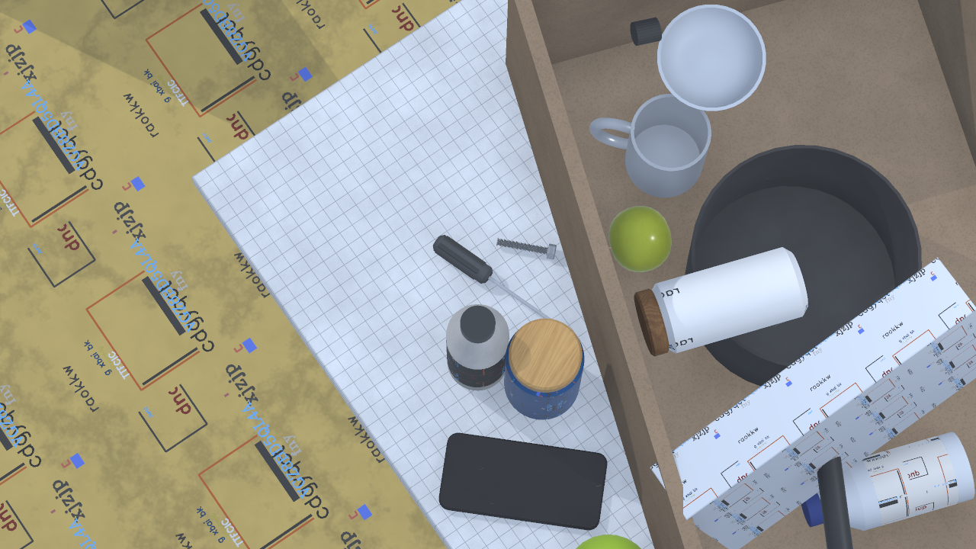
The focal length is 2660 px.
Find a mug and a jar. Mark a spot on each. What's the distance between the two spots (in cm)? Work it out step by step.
Mug: at (661, 145), depth ~ 244.4 cm
Jar: at (543, 369), depth ~ 226.9 cm
Gap across the image ~ 22.9 cm
Depth gap = 244.4 - 226.9 = 17.5 cm
Distance = sqrt(gap across the image**2 + depth gap**2) = sqrt(22.9**2 + 17.5**2) = 28.8 cm
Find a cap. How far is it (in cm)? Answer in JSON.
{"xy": [646, 31], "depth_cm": 234.3}
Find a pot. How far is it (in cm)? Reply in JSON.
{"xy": [833, 251], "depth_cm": 242.1}
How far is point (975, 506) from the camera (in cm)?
236.9
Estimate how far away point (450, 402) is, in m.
2.39
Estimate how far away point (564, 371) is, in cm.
226.9
